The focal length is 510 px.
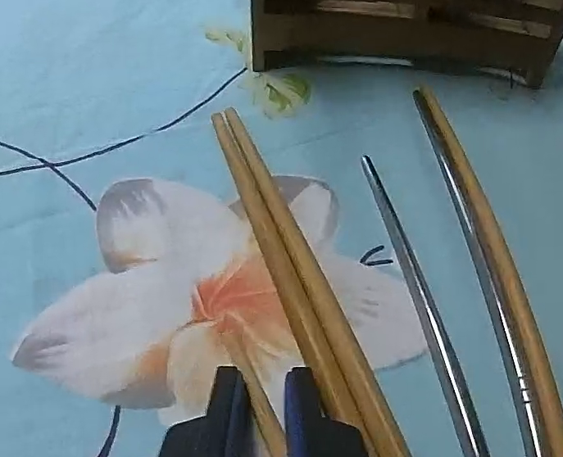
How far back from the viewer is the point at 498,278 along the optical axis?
5.80 inches

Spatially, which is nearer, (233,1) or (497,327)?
(497,327)

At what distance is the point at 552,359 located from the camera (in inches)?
5.27

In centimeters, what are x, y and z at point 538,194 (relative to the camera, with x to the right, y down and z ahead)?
(9.7, -1.4, 17.4)

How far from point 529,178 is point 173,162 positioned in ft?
0.435

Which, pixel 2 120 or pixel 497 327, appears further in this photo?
pixel 2 120

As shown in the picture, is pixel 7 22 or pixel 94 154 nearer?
pixel 94 154

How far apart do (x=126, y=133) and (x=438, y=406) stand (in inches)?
5.45

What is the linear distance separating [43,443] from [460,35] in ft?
0.699

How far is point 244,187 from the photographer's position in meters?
0.164

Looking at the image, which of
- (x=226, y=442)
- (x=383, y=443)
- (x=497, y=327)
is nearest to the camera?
(x=226, y=442)

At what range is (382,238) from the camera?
0.156 meters

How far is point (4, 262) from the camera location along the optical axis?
141 mm

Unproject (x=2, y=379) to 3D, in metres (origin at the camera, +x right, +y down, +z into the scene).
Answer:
(-0.076, 0.041, 0.119)

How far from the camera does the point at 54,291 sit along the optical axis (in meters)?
0.137

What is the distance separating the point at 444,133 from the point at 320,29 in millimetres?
64

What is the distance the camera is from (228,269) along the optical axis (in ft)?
0.478

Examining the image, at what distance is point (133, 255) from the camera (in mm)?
147

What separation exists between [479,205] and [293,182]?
64mm

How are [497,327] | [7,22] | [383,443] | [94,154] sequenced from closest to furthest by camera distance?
1. [383,443]
2. [497,327]
3. [94,154]
4. [7,22]

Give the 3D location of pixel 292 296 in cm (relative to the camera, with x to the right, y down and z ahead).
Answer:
(0.3, 1.9, 14.1)

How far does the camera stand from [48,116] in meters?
0.181

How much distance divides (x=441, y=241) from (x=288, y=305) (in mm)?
55
